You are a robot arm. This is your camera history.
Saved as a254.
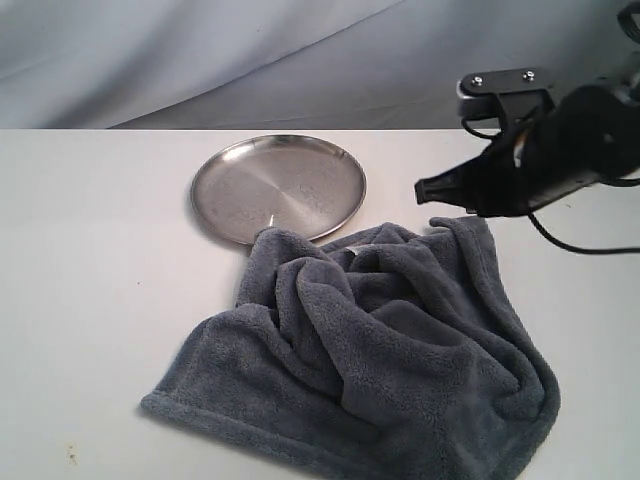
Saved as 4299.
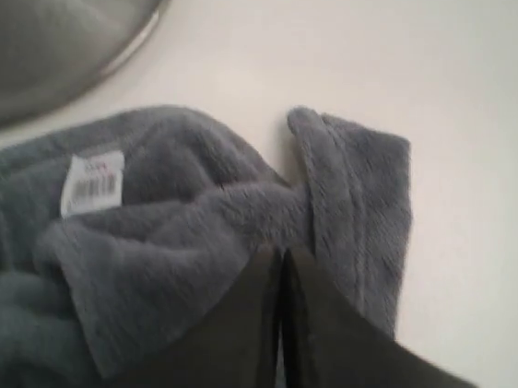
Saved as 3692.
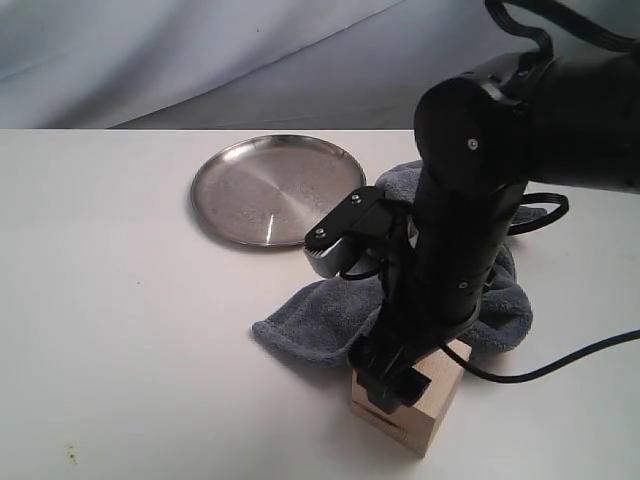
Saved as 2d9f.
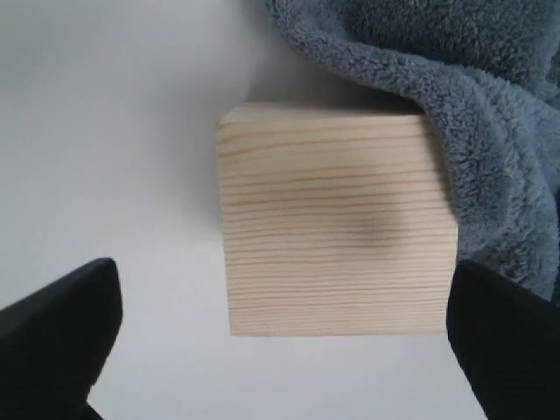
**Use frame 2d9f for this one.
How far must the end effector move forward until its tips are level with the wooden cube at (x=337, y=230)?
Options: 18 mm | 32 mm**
32 mm

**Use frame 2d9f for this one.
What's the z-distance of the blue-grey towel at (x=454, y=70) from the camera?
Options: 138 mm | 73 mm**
138 mm

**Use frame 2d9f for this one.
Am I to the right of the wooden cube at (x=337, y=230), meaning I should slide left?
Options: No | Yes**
No

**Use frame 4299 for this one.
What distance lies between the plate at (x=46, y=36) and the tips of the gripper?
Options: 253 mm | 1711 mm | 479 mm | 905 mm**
253 mm

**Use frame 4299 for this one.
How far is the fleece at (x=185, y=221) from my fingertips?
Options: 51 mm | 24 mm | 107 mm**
107 mm

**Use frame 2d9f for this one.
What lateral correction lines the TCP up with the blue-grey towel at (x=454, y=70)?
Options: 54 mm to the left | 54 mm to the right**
54 mm to the right

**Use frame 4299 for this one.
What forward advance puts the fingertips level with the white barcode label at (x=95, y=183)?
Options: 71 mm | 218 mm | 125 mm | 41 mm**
125 mm

